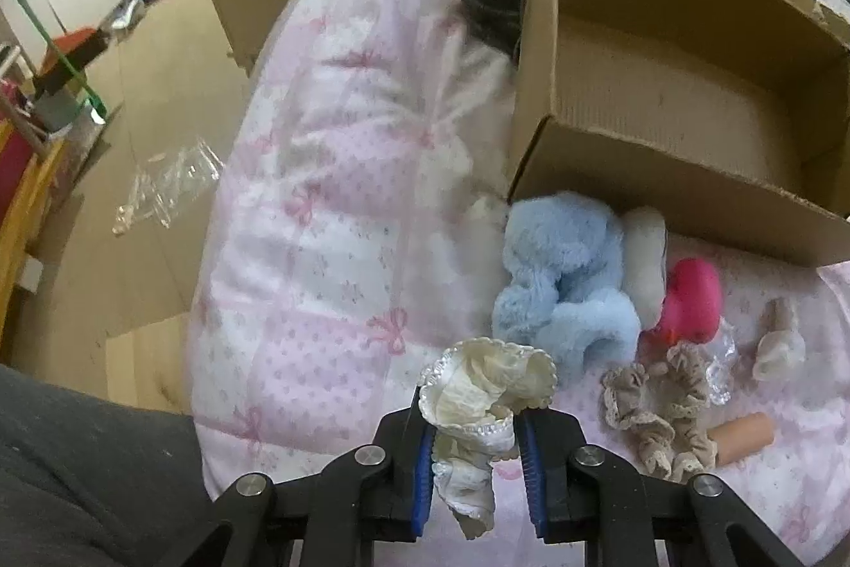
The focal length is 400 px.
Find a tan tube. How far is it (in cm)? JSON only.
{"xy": [741, 438], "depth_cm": 17.2}
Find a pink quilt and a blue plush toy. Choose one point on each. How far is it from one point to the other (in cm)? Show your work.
Pink quilt: pixel (352, 252), depth ≈ 20.1 cm
Blue plush toy: pixel (563, 304), depth ≈ 16.7 cm
Offset in the image plane ≈ 10.6 cm
Depth offset = 20.1 - 16.7 = 3.4 cm
Distance = sqrt(offset in the image plane^2 + depth offset^2) = sqrt(10.6^2 + 3.4^2) = 11.1 cm
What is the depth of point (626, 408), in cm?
18.2
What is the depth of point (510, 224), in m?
0.177
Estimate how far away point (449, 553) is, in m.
0.137
